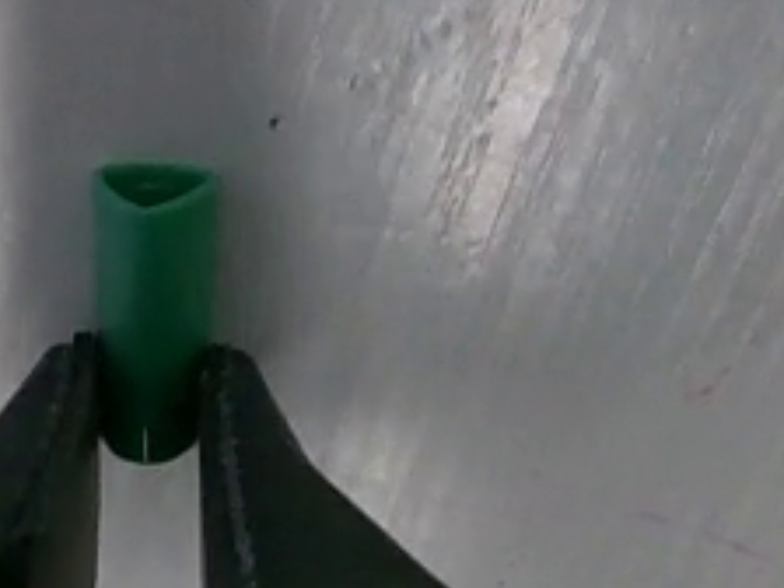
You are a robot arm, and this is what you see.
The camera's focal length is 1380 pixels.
### 1 inch wide hole, the dark green pen cap pass or not
Yep

